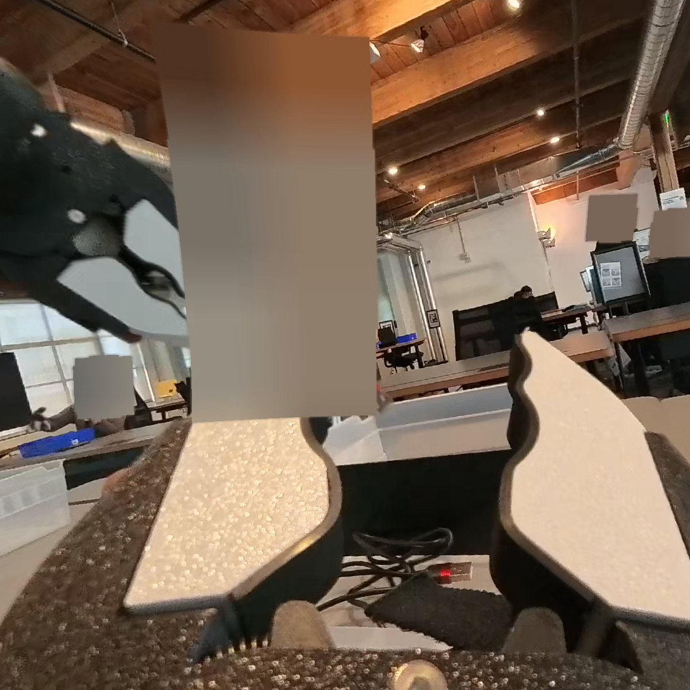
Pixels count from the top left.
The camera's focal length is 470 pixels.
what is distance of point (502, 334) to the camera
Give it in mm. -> Roughly 2875 millimetres from the viewpoint.
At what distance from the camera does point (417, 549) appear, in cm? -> 31.8 centimetres from the camera.
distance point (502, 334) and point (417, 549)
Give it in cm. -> Best guess: 274.9 centimetres.
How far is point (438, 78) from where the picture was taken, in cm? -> The depth is 450.4 centimetres.
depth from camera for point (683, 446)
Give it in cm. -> Somewhere near 41.4 centimetres.
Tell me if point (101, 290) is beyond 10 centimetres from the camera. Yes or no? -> yes
